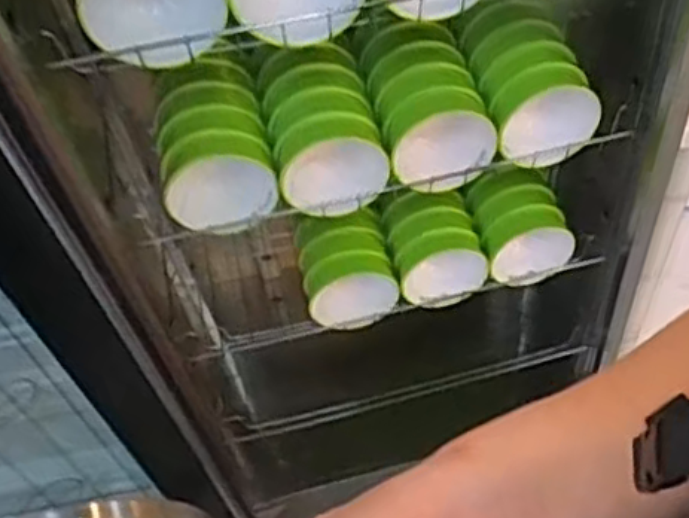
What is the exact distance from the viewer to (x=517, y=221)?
3.646 ft

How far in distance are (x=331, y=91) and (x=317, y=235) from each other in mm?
221

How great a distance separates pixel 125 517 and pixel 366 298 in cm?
48.4

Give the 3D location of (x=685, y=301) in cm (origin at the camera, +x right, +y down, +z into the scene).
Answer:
(50.5, 6.1, 127.7)

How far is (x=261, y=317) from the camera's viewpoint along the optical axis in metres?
1.702

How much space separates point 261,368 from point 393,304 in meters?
0.614

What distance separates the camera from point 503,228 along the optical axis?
1116 millimetres

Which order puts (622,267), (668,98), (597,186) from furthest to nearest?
(622,267)
(597,186)
(668,98)

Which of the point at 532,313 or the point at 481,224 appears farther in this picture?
the point at 532,313

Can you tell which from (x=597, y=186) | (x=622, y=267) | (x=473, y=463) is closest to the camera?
(x=473, y=463)

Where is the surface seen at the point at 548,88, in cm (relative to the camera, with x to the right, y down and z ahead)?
(20.6, -17.2, 89.4)

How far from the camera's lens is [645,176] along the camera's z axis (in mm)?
1061

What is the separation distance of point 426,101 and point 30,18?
415 mm

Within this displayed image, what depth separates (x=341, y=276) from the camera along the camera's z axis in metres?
1.090

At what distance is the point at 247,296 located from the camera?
1676 millimetres

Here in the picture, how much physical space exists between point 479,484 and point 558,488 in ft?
0.112

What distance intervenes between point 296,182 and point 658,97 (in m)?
0.387

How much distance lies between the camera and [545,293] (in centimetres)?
125.8

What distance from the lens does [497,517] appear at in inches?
14.13

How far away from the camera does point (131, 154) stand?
1.212 m

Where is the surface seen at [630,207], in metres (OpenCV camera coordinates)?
(0.365, -0.067, 1.115)

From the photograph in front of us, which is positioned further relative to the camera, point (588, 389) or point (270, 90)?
point (270, 90)

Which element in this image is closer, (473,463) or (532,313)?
(473,463)
